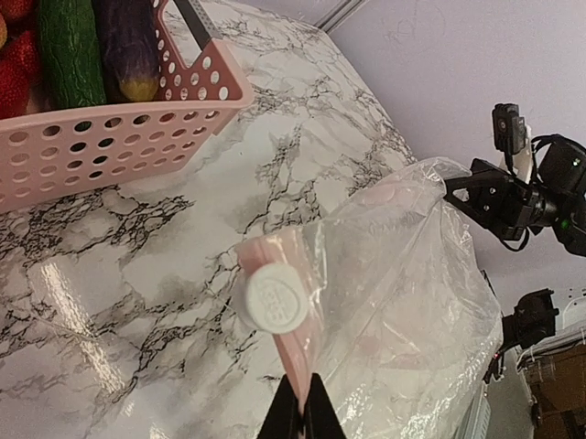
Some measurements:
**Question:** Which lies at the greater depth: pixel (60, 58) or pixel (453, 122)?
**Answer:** Pixel (453, 122)

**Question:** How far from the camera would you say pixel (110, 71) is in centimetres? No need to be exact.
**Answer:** 16 cm

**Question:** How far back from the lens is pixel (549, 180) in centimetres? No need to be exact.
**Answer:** 29 cm

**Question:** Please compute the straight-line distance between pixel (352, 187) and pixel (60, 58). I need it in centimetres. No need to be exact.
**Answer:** 33 cm

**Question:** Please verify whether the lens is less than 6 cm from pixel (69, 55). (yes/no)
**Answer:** No

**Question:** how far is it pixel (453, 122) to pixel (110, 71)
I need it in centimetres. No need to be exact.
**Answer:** 65 cm

